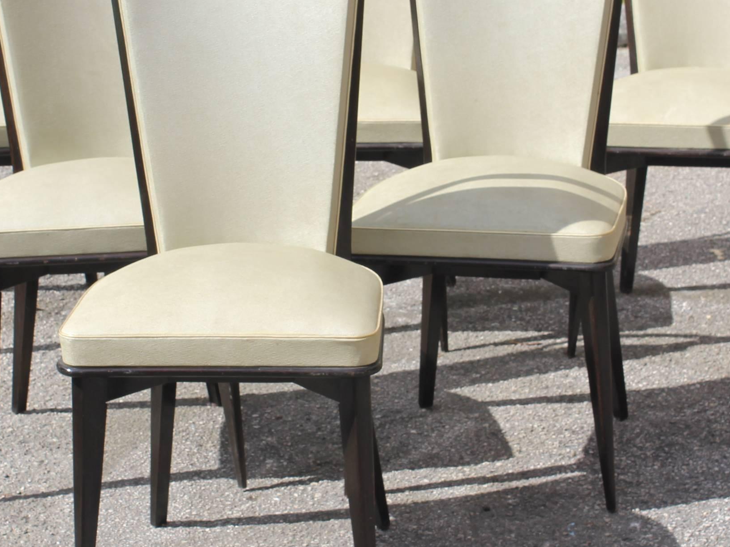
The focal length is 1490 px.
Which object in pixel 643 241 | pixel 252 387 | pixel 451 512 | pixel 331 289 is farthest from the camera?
pixel 643 241

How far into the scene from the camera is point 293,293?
2.20 metres

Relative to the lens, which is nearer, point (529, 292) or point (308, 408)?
point (308, 408)

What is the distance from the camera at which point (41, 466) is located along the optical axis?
2.84 m

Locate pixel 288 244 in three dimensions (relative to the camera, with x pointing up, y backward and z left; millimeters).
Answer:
(48, -2487, 128)

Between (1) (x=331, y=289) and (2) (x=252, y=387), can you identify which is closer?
(1) (x=331, y=289)

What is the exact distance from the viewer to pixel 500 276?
2619mm

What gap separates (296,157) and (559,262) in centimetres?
49

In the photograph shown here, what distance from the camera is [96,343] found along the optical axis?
215cm

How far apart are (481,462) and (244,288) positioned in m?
0.80

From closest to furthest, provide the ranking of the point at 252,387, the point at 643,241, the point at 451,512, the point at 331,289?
1. the point at 331,289
2. the point at 451,512
3. the point at 252,387
4. the point at 643,241

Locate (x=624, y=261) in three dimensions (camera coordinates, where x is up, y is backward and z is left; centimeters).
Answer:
(3, -361, -62)

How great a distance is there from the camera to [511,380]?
318 cm

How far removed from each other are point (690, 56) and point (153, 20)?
1.63 metres

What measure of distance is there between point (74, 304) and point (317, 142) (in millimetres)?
1313

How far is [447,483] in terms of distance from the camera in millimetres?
2745

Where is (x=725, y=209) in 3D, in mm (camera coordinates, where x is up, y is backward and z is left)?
(181, -4231, -1016)

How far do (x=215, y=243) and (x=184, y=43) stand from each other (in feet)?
1.13

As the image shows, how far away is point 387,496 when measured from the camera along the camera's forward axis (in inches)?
107

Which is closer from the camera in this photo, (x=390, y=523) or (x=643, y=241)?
(x=390, y=523)

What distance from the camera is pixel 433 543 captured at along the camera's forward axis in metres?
2.54

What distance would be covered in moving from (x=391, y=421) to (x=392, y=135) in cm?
63

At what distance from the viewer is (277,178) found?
2.47 m
